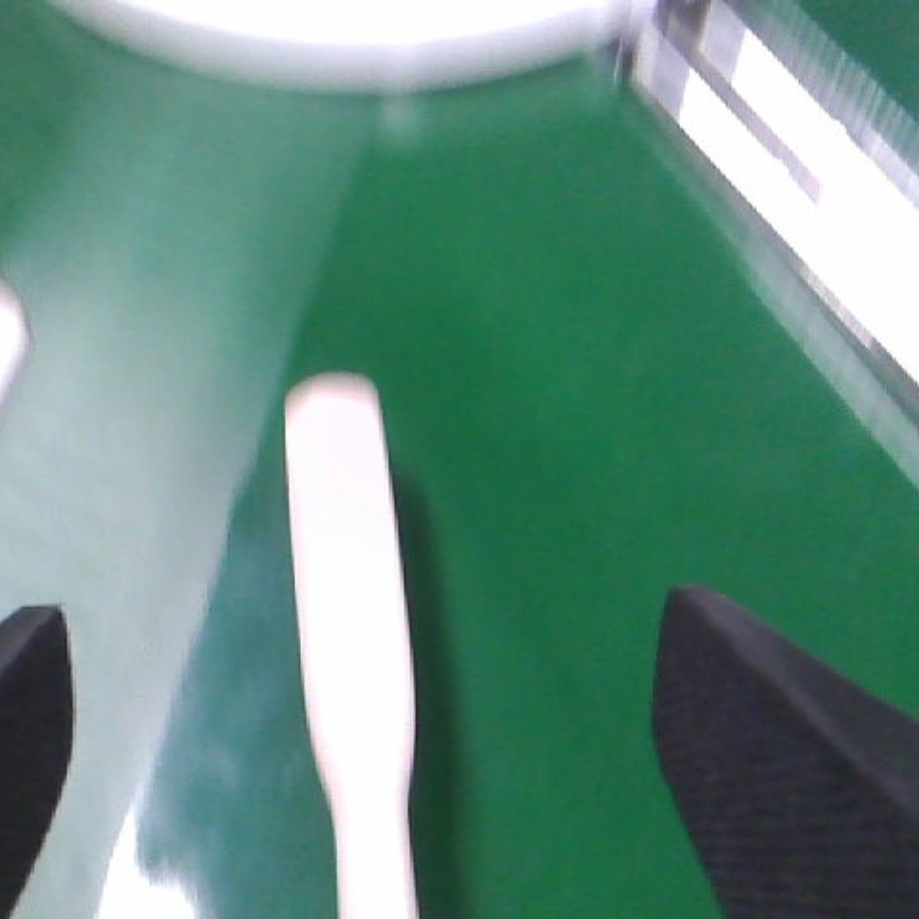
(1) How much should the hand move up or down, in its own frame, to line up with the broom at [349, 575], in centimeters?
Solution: down by 9.9 centimeters
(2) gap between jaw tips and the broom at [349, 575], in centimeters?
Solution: 21.8 centimeters
